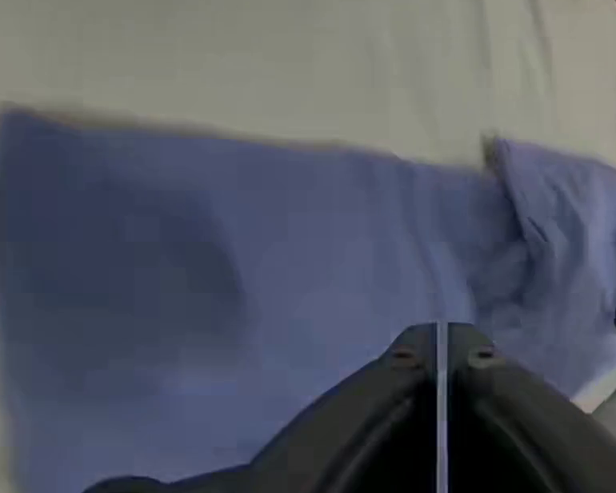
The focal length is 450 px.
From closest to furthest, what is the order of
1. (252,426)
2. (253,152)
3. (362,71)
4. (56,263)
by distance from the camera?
(56,263)
(252,426)
(253,152)
(362,71)

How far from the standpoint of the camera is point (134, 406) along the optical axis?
0.16 m

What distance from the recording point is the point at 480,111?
0.29 meters

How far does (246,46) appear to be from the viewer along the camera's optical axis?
8.50 inches

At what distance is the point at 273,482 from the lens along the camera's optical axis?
0.07 meters

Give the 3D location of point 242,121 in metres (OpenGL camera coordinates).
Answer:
(-0.032, 0.057, -0.209)

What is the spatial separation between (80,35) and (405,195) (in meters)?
0.18

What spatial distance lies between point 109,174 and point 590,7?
0.62 meters

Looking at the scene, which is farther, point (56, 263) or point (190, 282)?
point (190, 282)

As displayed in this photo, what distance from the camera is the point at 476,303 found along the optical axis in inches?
9.32

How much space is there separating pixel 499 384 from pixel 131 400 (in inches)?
5.33

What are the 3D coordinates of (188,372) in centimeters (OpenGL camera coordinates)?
(-4.8, -4.9, -17.5)

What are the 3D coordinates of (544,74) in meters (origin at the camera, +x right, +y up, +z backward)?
(0.213, 0.154, -0.353)

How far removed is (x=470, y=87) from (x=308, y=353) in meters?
0.22

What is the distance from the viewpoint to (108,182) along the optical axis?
175mm

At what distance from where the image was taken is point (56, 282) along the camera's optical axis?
0.16 metres

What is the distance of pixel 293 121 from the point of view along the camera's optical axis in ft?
0.73

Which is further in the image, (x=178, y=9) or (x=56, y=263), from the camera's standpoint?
(x=178, y=9)

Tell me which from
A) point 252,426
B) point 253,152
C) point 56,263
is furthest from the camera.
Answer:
point 253,152

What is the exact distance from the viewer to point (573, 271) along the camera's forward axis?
248mm

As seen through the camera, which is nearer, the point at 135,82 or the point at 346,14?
the point at 135,82

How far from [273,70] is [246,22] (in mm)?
30

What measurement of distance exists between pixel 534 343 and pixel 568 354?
0.03 meters
